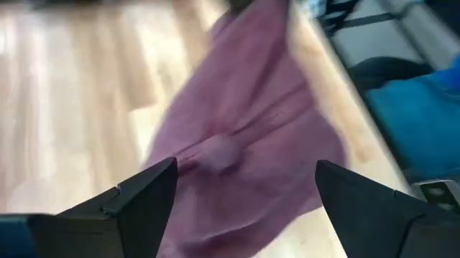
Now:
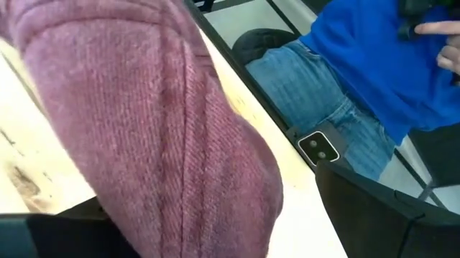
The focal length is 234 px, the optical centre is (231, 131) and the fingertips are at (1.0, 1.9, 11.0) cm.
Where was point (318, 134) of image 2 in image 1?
[443, 184]
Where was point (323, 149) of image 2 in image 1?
[450, 201]
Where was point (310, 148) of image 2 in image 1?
[431, 196]
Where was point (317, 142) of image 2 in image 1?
[444, 191]
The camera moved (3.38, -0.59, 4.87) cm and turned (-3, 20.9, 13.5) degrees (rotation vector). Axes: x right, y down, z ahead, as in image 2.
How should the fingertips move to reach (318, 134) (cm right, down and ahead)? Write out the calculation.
Match in image 1: (443, 184)
Lens distortion: small
Without the rotation = (443, 184) rotated by (3, -20.9, -13.5) degrees = (325, 130)
Disparity in x = 325 - 318 = 7 px, too small to triangulate
Estimated depth ~ 28.4 cm
Right of the camera = (x - centre x) * depth / focal length = (318 - 231) * 28.4 / 234 = 10.6 cm
Down from the camera = (y - centre y) * depth / focal length = (134 - 131) * 28.4 / 234 = 0.4 cm
Offset = (right, down, depth) - fingertips = (10.6, 0.4, 28.4) - (1.0, 1.9, 11.0) = (9.6, -1.5, 17.4) cm
Between the fingers? no
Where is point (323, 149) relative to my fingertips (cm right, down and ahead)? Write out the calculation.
Match in image 1: (450, 201)
Lens distortion: small
Without the rotation = (450, 201) rotated by (3, -20.9, -13.5) degrees = (332, 142)
Disparity in x = 332 - 323 = 9 px, too small to triangulate
Estimated depth ~ 28.7 cm
Right of the camera = (x - centre x) * depth / focal length = (323 - 231) * 28.7 / 234 = 11.3 cm
Down from the camera = (y - centre y) * depth / focal length = (149 - 131) * 28.7 / 234 = 2.2 cm
Offset = (right, down, depth) - fingertips = (11.3, 2.2, 28.7) - (1.0, 1.9, 11.0) = (10.3, 0.3, 17.7) cm
Between the fingers? no
